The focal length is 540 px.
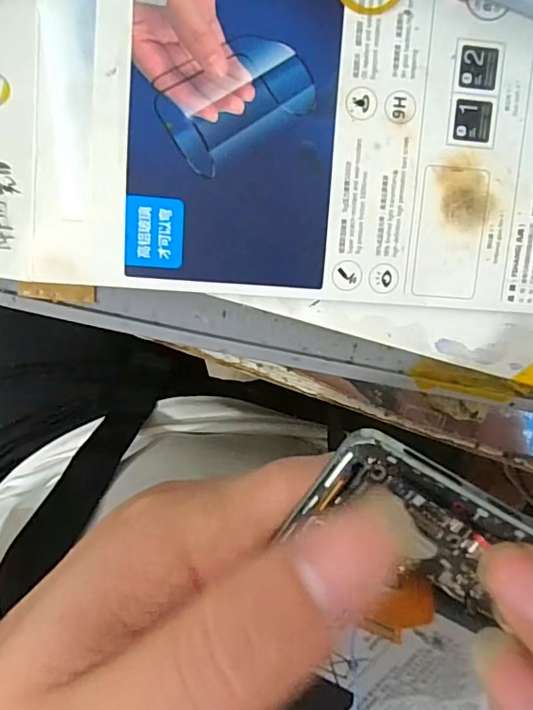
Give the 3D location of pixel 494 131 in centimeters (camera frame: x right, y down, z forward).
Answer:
(7.5, -7.4, 16.7)

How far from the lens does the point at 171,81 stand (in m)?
0.163

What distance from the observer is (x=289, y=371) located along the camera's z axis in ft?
0.656

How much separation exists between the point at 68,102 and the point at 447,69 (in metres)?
0.120

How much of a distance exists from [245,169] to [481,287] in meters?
0.089

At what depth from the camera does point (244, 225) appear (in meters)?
0.170

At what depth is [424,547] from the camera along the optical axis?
0.375 feet

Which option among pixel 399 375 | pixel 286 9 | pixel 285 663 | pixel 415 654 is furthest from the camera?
pixel 399 375

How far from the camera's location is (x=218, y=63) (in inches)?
6.41

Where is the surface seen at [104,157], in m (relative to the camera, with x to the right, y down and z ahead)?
(-0.049, -0.062, 0.166)

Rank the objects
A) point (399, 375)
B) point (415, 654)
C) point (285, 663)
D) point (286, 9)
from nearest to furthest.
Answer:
point (285, 663)
point (415, 654)
point (286, 9)
point (399, 375)

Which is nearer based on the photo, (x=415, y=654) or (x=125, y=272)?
(x=415, y=654)

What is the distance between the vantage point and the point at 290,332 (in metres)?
0.190

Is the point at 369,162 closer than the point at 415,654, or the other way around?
the point at 415,654

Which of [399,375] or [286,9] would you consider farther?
[399,375]

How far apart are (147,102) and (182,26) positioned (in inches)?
1.01

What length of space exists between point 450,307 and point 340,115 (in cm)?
7.4

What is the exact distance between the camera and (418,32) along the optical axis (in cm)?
16.0

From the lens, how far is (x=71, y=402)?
0.418m

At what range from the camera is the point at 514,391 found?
195 mm

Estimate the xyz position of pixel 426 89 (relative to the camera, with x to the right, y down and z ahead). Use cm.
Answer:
(5.2, -8.6, 16.4)

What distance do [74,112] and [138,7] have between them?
0.122ft

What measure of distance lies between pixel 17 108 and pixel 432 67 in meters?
0.131
